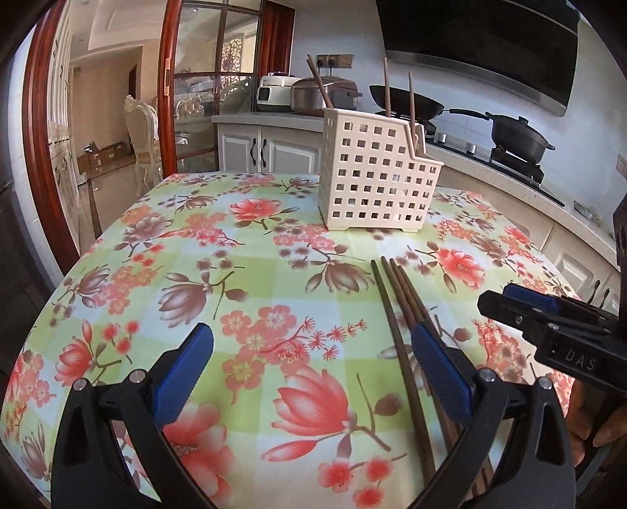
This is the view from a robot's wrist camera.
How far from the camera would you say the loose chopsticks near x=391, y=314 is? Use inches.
7.6 inches.

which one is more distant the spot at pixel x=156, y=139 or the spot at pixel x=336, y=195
The spot at pixel x=156, y=139.

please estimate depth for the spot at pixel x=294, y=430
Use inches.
4.6 inches.

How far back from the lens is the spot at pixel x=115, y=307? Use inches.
6.7 inches.

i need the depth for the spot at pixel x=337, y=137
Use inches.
9.1 inches.

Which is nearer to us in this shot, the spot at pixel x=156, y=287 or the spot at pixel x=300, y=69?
The spot at pixel x=156, y=287.

